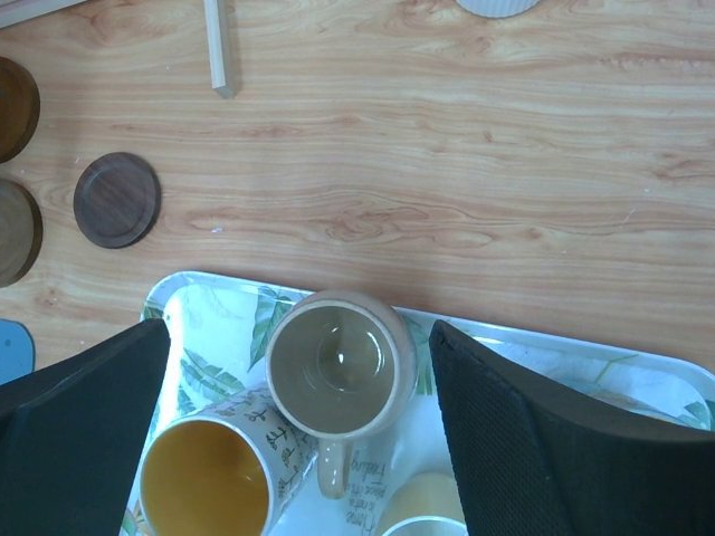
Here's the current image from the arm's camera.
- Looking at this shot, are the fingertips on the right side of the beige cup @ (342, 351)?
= No
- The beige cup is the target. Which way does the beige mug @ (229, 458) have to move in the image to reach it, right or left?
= right
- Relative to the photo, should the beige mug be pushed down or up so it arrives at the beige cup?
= up
